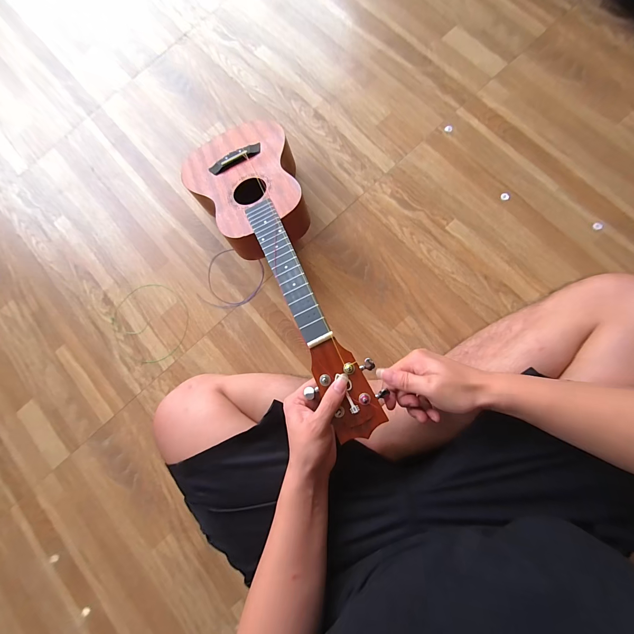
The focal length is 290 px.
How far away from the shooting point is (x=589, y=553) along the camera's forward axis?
9.62 inches

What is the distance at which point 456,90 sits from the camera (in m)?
0.615

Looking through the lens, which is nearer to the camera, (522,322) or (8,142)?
(522,322)

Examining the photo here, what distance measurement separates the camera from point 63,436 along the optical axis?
0.579 meters

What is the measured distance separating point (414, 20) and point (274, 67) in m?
0.320

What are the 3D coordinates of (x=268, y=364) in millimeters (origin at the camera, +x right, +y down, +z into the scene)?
(-94, 92, 570)

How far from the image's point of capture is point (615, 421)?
26.1cm

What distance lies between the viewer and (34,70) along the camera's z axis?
28.19 inches

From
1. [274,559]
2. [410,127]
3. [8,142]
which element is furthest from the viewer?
[8,142]

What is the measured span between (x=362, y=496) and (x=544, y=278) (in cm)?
49.8

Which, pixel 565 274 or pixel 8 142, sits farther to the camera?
pixel 8 142

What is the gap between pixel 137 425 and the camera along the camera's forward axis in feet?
1.876

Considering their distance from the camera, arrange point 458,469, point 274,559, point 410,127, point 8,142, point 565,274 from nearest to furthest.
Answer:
point 274,559
point 458,469
point 565,274
point 410,127
point 8,142

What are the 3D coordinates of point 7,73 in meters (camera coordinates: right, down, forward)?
(-0.759, -0.598, 0.722)

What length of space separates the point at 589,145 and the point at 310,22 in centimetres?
64.7

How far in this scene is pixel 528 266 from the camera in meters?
0.549

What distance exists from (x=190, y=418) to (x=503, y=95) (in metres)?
0.830

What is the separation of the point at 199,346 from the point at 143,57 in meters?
0.703

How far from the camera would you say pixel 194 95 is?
66.7 cm

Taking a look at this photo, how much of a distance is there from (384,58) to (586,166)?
466 millimetres

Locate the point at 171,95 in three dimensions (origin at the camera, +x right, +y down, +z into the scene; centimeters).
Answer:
(-33.2, -50.6, 67.2)

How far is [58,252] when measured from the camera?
0.639 meters

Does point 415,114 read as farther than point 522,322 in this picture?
Yes
